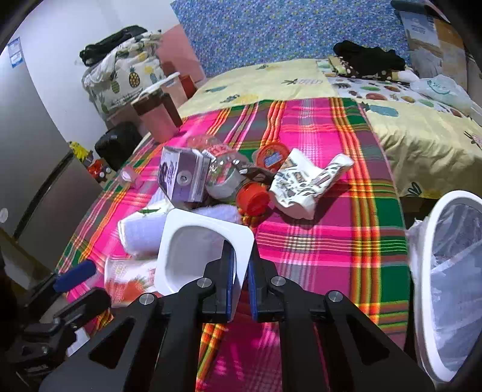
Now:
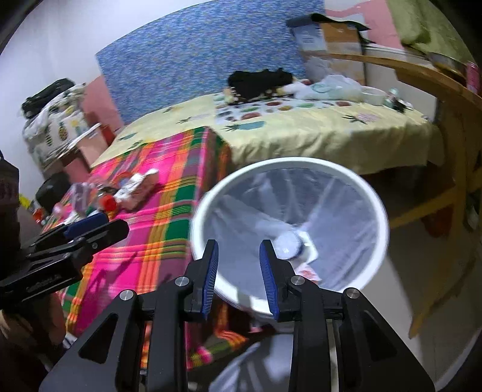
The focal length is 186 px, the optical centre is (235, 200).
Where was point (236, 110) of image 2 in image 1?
[354, 84]
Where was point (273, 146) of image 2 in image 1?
[413, 146]
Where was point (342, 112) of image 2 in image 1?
[461, 126]
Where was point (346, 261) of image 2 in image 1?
out of view
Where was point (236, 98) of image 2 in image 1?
[349, 70]
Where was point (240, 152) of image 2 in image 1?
[382, 142]
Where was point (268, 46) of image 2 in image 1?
[373, 22]
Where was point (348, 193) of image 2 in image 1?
out of view
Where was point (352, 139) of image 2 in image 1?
[472, 164]
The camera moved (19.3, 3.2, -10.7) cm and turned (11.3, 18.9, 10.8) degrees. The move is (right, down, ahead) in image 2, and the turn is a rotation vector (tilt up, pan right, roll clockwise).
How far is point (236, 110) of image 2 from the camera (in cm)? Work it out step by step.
Same point in image 1: (354, 84)
Lens distortion: too large to triangulate
Depth by eye ≈ 87.9 cm
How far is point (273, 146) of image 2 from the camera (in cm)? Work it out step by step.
Same point in image 1: (413, 146)
Lens distortion: too large to triangulate
Depth by eye ≈ 56.5 cm
